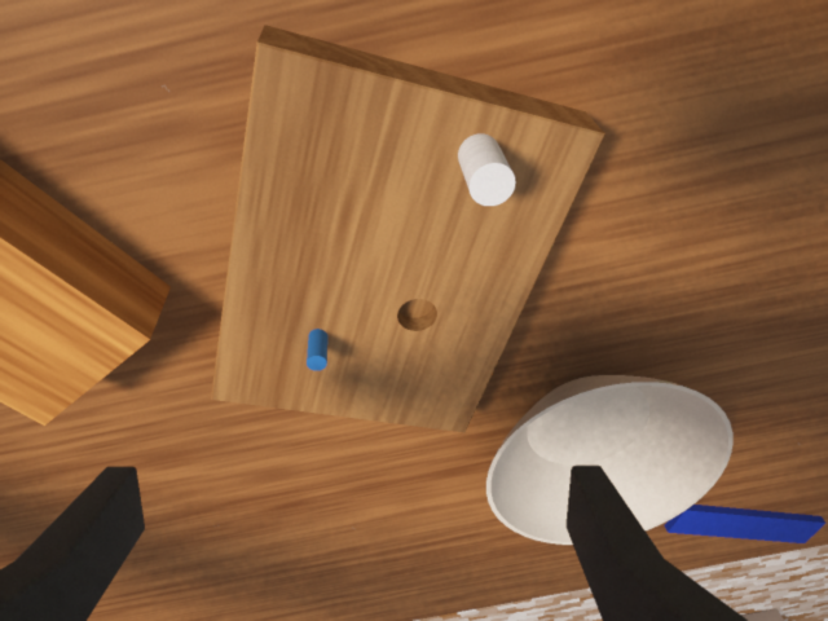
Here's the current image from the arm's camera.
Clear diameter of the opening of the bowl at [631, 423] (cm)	8.5 centimeters
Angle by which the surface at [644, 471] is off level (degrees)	49°
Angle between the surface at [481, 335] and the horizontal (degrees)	0°
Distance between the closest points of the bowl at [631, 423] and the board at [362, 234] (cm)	1.3 centimeters
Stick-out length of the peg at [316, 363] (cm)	1.2 centimeters
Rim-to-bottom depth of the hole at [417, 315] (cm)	0.6 centimeters
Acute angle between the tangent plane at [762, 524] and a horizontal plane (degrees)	1°
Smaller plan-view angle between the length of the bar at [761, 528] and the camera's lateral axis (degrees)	14°
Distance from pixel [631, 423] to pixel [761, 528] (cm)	11.0 centimeters
